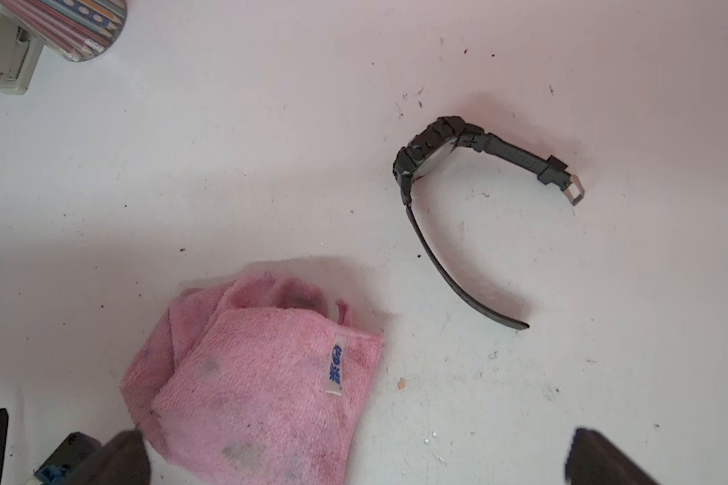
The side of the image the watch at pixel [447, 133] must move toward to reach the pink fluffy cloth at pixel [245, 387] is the left.
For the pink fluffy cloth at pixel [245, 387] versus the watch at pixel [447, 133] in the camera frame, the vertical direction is down.
